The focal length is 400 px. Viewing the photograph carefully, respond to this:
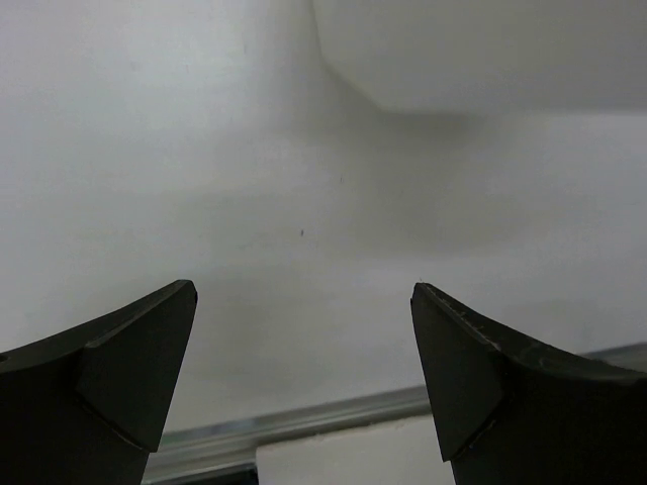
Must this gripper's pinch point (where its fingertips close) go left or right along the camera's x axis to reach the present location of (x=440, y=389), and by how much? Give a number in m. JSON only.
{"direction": "right", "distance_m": 0.042}

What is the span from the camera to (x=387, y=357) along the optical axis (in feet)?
1.19

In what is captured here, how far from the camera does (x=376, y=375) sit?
365mm

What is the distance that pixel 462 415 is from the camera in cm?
9.7

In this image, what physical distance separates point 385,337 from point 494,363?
28.6 cm

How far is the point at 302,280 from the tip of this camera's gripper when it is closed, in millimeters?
181

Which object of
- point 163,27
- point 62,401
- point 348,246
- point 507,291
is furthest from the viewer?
point 507,291

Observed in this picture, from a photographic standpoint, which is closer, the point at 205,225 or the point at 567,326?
the point at 205,225

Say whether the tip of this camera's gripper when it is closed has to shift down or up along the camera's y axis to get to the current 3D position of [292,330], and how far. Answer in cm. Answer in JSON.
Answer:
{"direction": "down", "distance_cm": 5.5}

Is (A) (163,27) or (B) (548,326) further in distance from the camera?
(B) (548,326)

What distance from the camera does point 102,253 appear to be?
0.29 meters

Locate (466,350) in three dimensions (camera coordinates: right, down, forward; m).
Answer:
(0.036, 0.025, 0.094)

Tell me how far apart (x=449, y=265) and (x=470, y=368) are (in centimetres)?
27.5

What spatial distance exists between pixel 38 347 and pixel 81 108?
0.786 ft

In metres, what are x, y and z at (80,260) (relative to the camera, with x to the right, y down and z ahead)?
(-0.174, 0.010, 0.291)

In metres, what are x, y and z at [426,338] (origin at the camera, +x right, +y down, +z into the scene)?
(0.037, 0.031, 0.131)

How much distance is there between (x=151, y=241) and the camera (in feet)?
0.98

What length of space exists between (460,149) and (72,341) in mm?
317

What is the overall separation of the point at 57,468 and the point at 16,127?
0.27 m

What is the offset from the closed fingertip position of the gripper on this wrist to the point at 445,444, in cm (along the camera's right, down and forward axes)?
(4.2, 3.9, -3.8)

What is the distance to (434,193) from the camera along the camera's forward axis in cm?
33.5

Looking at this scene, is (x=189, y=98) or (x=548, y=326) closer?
(x=189, y=98)

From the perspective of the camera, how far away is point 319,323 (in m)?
0.34

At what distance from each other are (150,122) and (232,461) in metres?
0.29

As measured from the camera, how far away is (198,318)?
31.9 centimetres

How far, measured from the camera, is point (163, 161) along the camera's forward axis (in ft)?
0.94

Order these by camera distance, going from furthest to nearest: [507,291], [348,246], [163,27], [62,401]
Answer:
[507,291]
[348,246]
[163,27]
[62,401]
